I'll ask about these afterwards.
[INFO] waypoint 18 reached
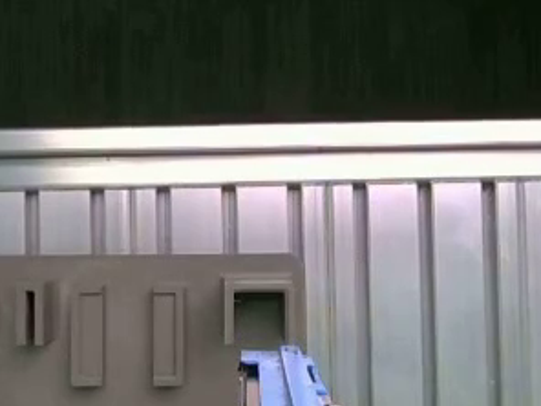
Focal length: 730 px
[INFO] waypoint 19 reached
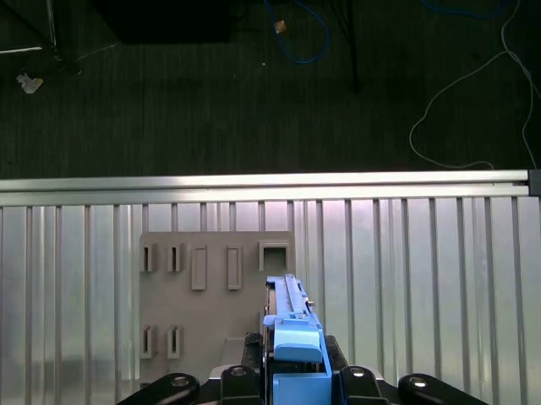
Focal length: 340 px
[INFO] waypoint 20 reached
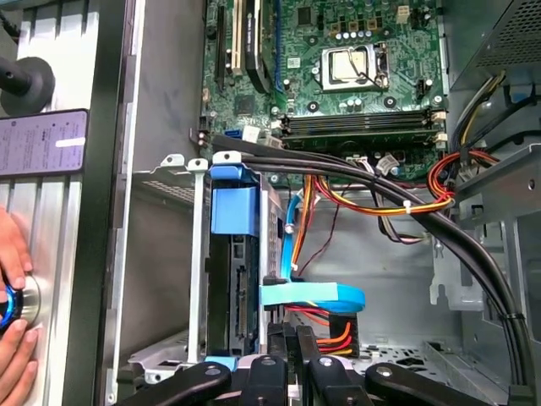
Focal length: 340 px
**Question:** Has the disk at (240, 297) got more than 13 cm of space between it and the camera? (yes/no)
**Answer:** yes

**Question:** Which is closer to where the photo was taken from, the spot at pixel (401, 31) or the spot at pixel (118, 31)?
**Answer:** the spot at pixel (118, 31)

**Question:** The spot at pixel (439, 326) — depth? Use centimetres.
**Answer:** 30.5 cm

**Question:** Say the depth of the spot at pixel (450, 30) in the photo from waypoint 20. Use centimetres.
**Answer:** 32.5 cm

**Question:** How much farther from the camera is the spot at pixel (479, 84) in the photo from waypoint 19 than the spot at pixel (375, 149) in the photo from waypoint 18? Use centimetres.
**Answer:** 87.7 cm

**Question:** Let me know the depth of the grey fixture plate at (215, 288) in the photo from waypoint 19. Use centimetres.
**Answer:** 44.4 cm

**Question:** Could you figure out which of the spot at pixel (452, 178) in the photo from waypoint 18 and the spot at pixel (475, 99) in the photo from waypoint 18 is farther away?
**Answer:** the spot at pixel (475, 99) in the photo from waypoint 18

